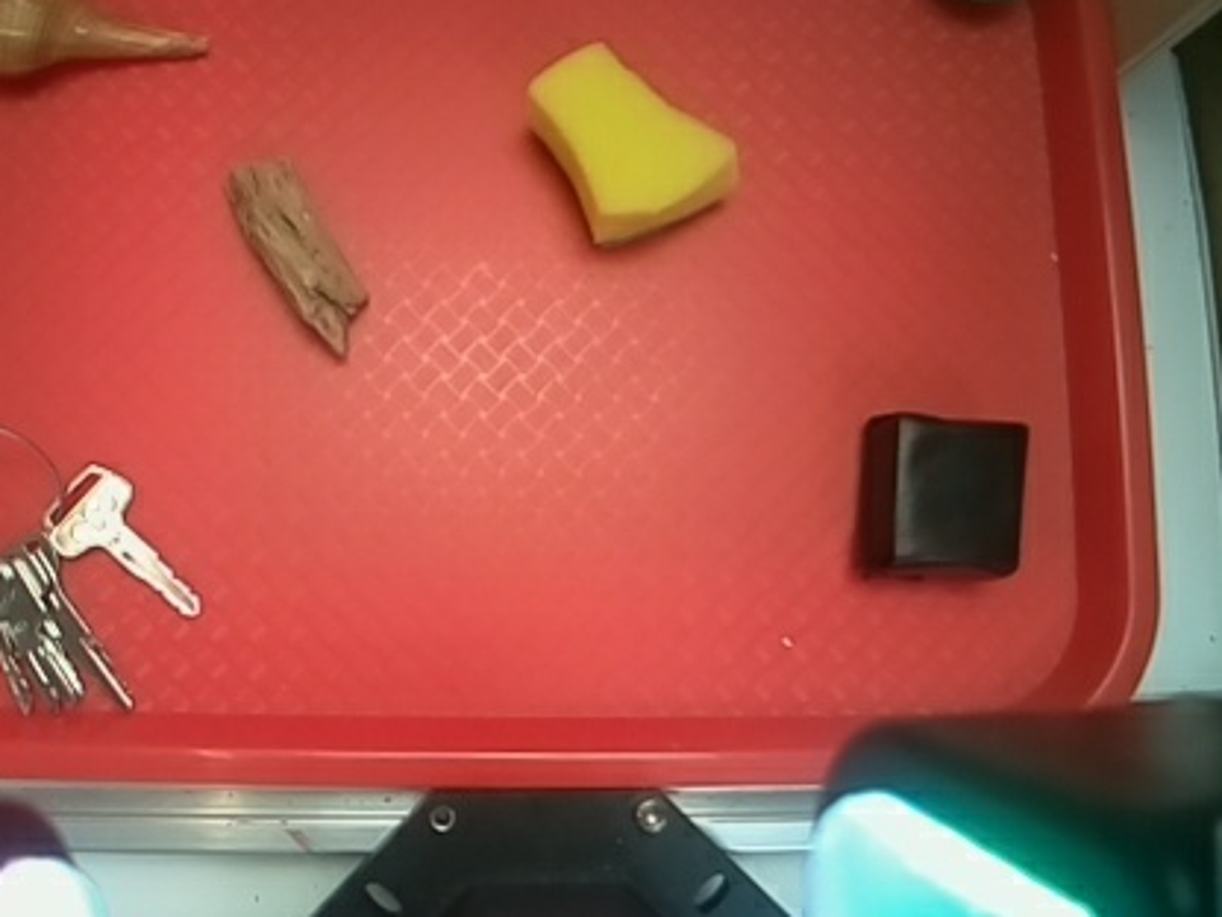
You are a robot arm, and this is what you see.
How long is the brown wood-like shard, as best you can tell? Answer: approx. 62 millimeters
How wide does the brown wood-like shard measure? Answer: approx. 23 millimeters
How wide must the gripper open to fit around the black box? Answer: approx. 48 millimeters
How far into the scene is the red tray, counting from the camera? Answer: approx. 293 millimeters
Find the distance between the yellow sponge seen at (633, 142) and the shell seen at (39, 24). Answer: approx. 181 millimeters
